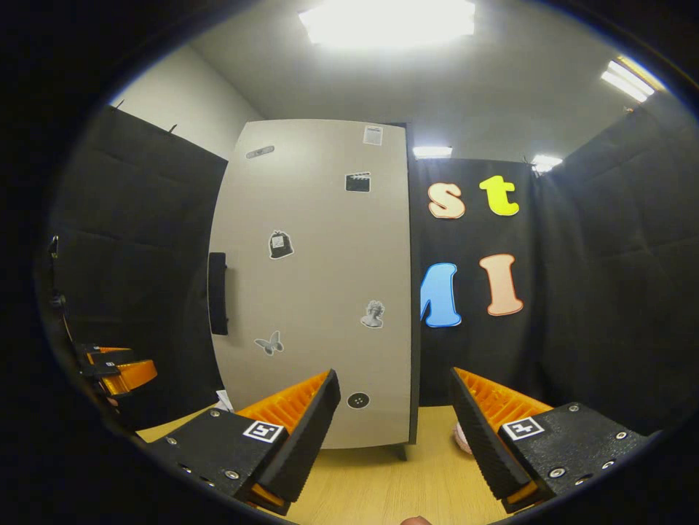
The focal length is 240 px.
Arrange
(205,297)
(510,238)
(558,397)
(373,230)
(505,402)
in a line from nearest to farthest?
(505,402) → (373,230) → (558,397) → (510,238) → (205,297)

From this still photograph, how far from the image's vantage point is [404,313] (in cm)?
35.7

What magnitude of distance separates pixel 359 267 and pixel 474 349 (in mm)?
708

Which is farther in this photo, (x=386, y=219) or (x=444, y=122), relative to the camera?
(x=444, y=122)

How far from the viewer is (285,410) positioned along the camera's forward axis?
0.319ft

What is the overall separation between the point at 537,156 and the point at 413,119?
148.3 cm

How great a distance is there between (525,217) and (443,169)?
47.2 centimetres

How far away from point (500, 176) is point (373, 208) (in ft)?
3.049

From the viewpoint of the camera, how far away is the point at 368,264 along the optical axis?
36.2cm

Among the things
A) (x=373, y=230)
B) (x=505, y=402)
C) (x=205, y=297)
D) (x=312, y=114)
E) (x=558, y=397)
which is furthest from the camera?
(x=312, y=114)

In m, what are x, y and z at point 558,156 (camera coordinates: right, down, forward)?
(2.324, -1.468, 1.600)

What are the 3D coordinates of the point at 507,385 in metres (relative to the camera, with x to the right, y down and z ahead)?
(0.611, 0.575, 0.658)

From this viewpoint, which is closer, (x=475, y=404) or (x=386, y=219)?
(x=475, y=404)

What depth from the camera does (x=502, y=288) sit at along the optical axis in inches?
30.14

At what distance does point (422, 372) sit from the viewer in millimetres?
798

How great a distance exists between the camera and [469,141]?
6.347ft

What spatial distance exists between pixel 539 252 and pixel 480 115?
1829 mm

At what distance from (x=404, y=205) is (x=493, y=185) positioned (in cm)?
81.8

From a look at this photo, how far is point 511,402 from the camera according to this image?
2.94 inches

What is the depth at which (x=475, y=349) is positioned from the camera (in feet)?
2.448

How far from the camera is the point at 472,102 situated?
143.8 cm

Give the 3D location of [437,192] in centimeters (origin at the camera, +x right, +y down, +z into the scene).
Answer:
(39.2, -37.0, 96.4)

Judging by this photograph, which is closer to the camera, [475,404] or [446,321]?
[475,404]
